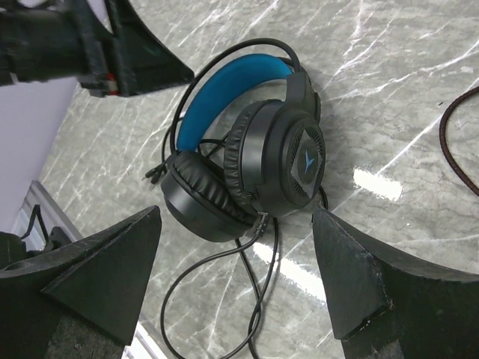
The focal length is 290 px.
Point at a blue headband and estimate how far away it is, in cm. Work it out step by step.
Location: (250, 70)
Opposite edges: (178, 132), (274, 56)
Span in the image = √((274 - 178)² + (132 - 56)²) = 122 px
True span ≈ 14.2 cm
Depth = focal length · true span / span in the image = 290 · 14.2 / 122 = 33.8 cm
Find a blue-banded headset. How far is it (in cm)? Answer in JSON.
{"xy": [270, 175], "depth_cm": 21.9}
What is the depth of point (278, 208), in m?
0.233
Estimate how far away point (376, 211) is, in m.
0.255
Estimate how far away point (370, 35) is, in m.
0.293
